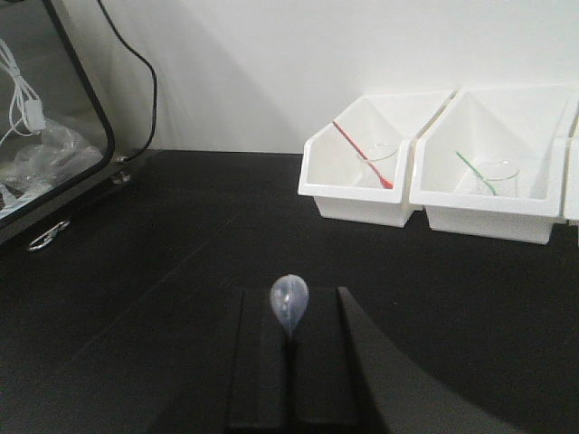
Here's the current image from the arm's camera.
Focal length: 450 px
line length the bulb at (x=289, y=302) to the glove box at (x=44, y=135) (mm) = 933
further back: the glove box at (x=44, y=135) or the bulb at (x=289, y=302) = glove box
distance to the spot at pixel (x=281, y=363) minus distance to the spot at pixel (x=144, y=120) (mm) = -1040
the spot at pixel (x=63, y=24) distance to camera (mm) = 866
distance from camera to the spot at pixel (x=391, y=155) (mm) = 612
